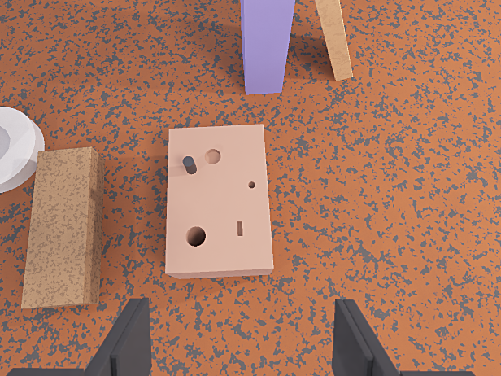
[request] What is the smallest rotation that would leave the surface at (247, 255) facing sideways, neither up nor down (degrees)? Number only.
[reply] 90
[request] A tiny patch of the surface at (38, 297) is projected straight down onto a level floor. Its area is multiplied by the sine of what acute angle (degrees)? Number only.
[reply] 90
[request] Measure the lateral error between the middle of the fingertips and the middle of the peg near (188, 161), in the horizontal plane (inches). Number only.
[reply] 4.9
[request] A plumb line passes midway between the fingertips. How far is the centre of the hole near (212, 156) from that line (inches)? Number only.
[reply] 5.1
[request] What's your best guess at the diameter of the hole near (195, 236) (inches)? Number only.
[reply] 0.6
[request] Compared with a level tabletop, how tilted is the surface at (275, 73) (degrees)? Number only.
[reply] 90
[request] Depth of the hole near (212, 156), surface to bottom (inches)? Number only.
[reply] 0.2
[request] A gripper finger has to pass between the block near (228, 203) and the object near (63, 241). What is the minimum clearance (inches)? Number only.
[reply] 2.9
